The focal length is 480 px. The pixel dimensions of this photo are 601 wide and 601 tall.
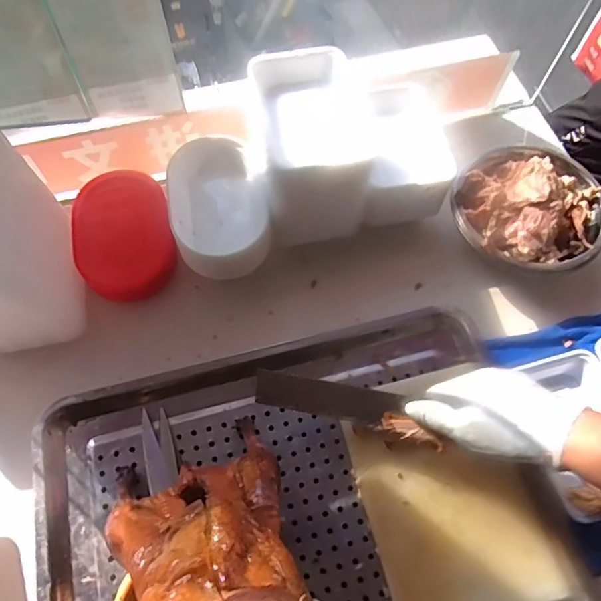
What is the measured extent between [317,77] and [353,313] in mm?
290

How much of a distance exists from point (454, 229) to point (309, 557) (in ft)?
1.28

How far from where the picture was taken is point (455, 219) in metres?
0.57

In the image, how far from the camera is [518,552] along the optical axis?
17.67 inches

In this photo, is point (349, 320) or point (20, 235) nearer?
point (20, 235)

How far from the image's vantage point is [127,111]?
579mm

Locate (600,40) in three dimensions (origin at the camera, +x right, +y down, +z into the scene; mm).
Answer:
(881, -764, 1412)

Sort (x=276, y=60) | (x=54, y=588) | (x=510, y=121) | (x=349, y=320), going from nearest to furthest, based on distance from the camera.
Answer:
(x=54, y=588)
(x=276, y=60)
(x=349, y=320)
(x=510, y=121)

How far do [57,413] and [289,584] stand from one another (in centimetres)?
34.8

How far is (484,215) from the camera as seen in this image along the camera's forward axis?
567 mm

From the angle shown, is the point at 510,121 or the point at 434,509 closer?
the point at 434,509

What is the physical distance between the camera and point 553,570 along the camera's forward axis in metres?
0.45

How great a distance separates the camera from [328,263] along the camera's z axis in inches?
25.07

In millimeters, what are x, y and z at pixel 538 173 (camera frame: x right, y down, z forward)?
(314, -168, 632)

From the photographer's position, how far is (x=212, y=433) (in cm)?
51.2

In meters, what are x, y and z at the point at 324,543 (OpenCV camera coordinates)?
(0.024, 0.236, 0.466)

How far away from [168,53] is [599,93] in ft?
2.43

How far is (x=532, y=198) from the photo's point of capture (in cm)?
60.8

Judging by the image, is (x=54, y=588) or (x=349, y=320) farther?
(x=349, y=320)

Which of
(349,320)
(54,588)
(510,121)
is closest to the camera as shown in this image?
(54,588)

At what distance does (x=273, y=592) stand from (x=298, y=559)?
0.21 m

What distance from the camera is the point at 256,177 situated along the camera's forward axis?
2.093ft

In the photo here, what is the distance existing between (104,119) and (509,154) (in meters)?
0.56
